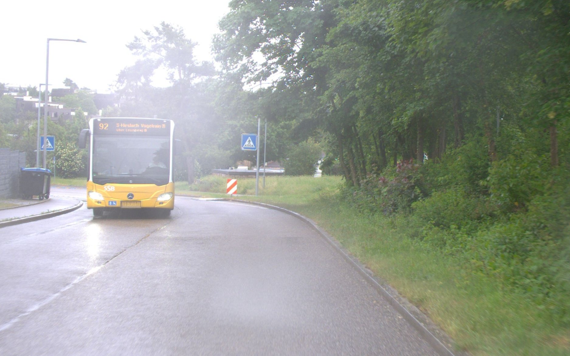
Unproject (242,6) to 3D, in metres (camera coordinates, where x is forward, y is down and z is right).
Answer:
(35.62, -5.82, -1.47)

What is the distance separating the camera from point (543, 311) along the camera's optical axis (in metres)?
9.22

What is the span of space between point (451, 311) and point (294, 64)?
3225 cm

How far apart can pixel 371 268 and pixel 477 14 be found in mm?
4095

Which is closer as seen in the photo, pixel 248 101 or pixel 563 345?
pixel 563 345

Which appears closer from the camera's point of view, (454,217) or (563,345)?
(563,345)

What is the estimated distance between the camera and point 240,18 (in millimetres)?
34773

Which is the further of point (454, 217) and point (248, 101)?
point (248, 101)

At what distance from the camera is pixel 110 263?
1600 centimetres

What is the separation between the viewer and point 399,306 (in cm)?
1100

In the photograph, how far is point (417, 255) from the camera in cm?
1565

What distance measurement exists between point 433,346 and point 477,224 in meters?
9.54

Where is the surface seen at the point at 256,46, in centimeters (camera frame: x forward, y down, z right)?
(3492, -437, -97)

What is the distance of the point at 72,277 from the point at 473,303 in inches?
234

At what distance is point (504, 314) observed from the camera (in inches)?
367

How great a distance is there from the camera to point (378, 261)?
1467cm

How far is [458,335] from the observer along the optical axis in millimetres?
8464

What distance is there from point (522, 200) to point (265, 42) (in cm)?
1744

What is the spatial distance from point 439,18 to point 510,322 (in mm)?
7730

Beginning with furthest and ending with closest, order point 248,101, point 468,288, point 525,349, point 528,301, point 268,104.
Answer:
point 248,101 → point 268,104 → point 468,288 → point 528,301 → point 525,349

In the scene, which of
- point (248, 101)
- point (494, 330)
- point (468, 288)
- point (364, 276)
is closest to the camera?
point (494, 330)

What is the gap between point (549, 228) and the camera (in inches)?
593

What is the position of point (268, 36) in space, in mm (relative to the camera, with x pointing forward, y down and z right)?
(34422, -4652, -551)
